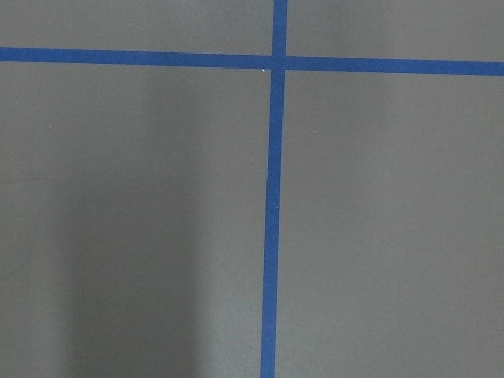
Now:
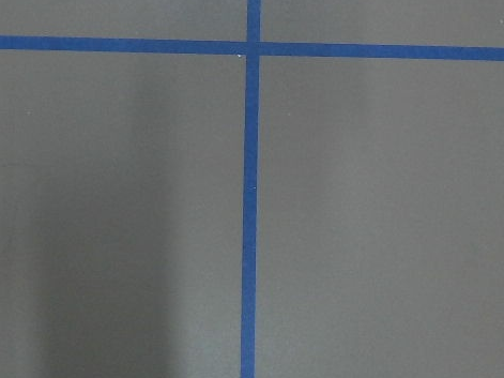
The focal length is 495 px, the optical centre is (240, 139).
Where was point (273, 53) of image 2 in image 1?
[299, 67]
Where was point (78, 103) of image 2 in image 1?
[100, 117]
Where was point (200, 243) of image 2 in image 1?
[222, 261]
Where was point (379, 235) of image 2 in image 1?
[405, 256]
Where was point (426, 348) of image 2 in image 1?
[452, 373]
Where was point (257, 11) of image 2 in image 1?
[283, 24]
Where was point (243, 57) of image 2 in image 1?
[268, 71]
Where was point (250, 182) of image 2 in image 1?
[274, 200]
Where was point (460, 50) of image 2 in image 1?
[494, 67]
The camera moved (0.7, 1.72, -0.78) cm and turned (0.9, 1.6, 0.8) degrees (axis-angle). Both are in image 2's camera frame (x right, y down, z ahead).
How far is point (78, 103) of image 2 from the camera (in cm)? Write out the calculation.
In image 1: (100, 117)
Lens distortion: small
Corrected for the turn = (100, 117) rotated by (-0.9, -1.6, -0.8) degrees = (85, 127)
Disparity in y = 127 − 103 = 24 px
Pixels from centre = 127 − 139 = -12 px
Depth = (focal length × move down − pixels from centre × move ahead) / disparity = (495 × 1.72 − (-12) × (-0.78)) / 24 = (851.4 − 9.36) / 24 = 842.04 / 24 = 35.1 cm
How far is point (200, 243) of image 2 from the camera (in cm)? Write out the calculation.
In image 1: (222, 261)
Lens distortion: small
Corrected for the turn = (222, 261) rotated by (-0.9, -1.6, -0.8) degrees = (210, 270)
Disparity in y = 270 − 243 = 27 px
Pixels from centre = 270 − 139 = 131 px
Depth = (focal length × move down − pixels from centre × move ahead) / disparity = (495 × 1.72 − 131 × (-0.78)) / 27 = (851.4 − (-102.18)) / 27 = 953.58 / 27 = 35.3 cm
